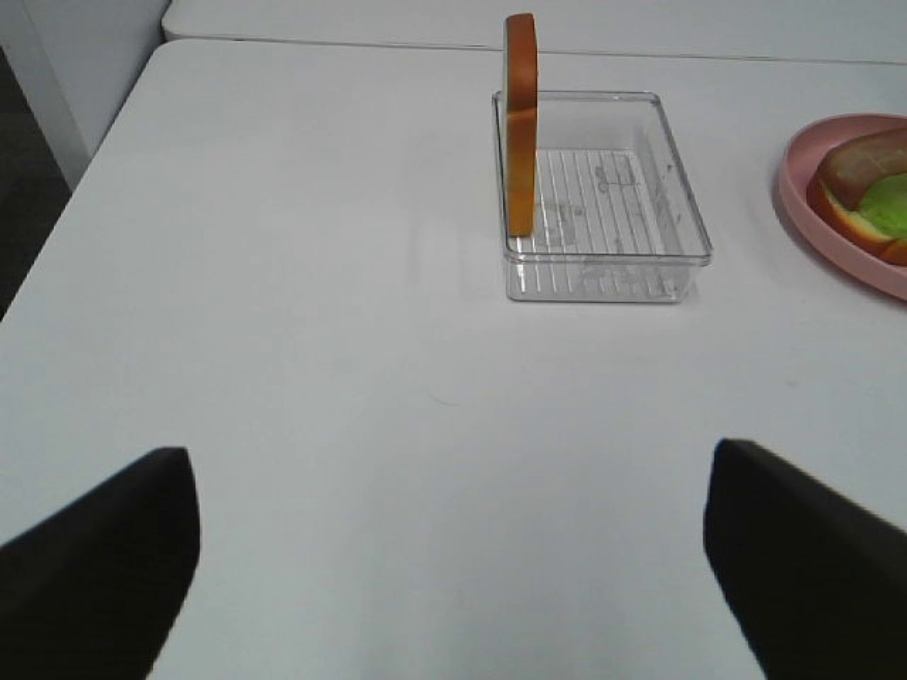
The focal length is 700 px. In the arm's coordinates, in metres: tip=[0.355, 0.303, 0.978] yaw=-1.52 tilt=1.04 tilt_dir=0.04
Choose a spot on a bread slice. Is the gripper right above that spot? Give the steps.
Bread slice: at (520, 126)
Where the gripper would land: below the picture
Offset right in the picture ≈ 0.052 m
Offset up in the picture ≈ 0.324 m
Picture right, in the arm's axes = (cos(yaw), sin(yaw)) = (cos(-1.52), sin(-1.52)) = (0.051, -0.999)
Picture up, in the arm's axes = (-sin(yaw), cos(yaw)) = (0.999, 0.051)
Move = offset right × picture right + offset up × picture up = 0.052 × (0.051, -0.999) + 0.324 × (0.999, 0.051) = (0.326, -0.035) m
Target = tip + move = (0.355, 0.303) + (0.326, -0.035) = (0.681, 0.268) m
Length of the move = √(0.326² + (-0.035)²) = 0.328 m
Lined up (within 0.02 m)? 0.328 ≥ 0.02, so no
